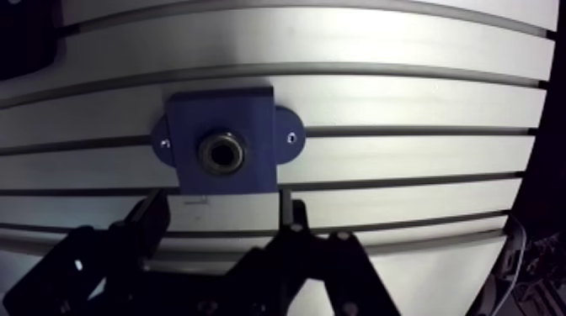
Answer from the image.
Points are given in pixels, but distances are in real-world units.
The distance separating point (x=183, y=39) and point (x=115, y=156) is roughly 11.7 cm.
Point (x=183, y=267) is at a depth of 30.4 cm.
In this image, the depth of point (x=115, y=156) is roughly 25.2 cm.
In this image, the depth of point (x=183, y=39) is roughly 20.9 cm.
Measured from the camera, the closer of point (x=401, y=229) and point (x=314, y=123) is point (x=314, y=123).
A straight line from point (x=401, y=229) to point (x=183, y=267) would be 22.2 cm long.
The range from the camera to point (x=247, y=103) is 21.0 cm.
